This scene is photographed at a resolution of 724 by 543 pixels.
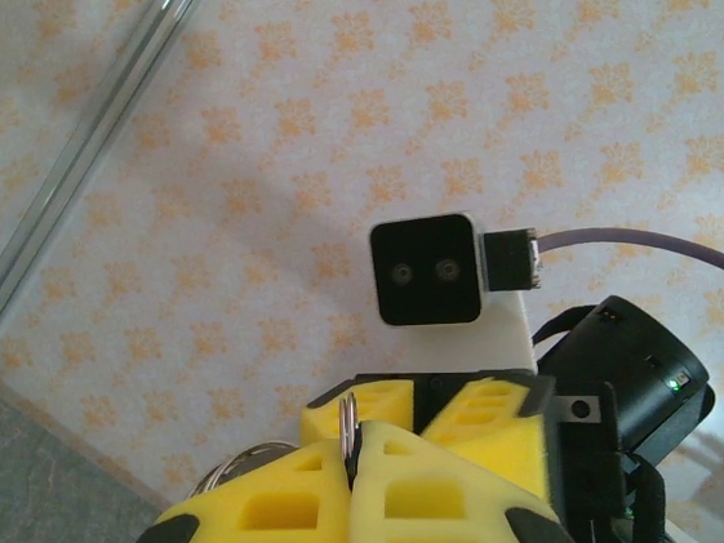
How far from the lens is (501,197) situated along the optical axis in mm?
632

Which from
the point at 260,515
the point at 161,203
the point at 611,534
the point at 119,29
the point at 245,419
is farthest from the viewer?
the point at 245,419

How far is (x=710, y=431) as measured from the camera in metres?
0.664

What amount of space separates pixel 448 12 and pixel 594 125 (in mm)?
221

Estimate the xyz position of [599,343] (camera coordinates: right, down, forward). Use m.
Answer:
(0.110, 0.033, 0.237)

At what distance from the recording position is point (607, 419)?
0.172 meters

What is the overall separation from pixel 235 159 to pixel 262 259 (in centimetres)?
13.4

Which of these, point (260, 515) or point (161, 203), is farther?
point (161, 203)

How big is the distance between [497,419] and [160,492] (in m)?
0.734

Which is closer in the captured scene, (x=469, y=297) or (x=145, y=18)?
(x=469, y=297)

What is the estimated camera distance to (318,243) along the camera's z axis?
655mm

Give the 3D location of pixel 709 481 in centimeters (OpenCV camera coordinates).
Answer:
(45.5, 27.6, 67.8)

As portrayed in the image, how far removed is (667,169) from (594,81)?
0.452 ft

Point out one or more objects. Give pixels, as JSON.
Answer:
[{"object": "keyring", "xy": [349, 417]}]

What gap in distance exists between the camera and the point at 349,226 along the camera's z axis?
649 millimetres

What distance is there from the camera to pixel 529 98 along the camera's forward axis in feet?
1.999

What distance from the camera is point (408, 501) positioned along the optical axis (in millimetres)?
72

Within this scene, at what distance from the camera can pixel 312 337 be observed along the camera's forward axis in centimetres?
67.5
